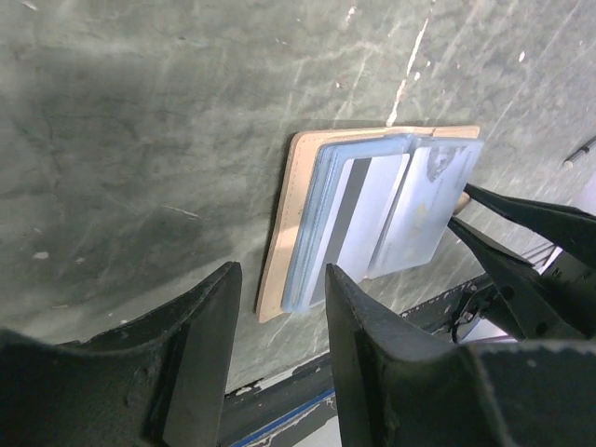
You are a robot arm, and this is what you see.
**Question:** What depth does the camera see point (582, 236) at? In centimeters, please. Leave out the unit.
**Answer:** 18.1

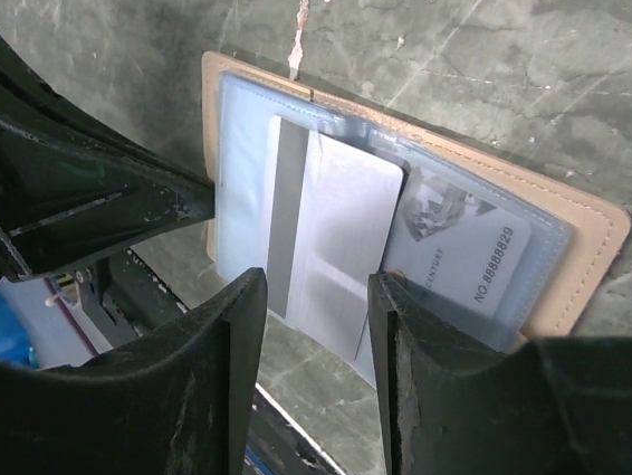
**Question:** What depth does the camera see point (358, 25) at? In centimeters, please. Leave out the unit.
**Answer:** 13.4

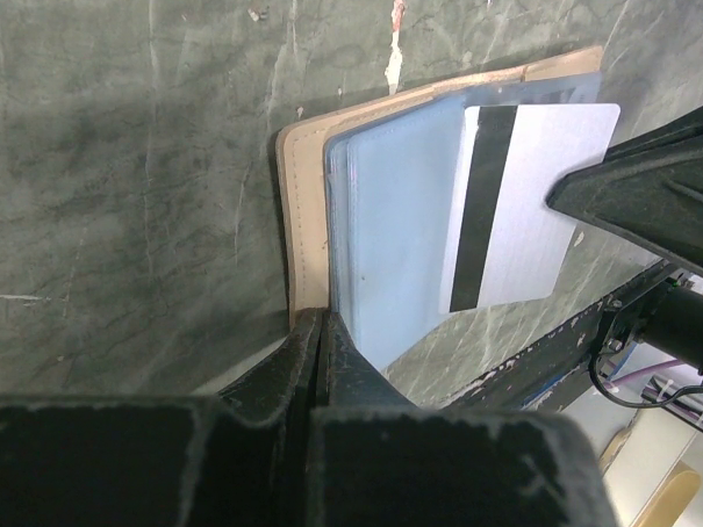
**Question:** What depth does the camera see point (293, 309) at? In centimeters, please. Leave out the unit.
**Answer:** 14.2

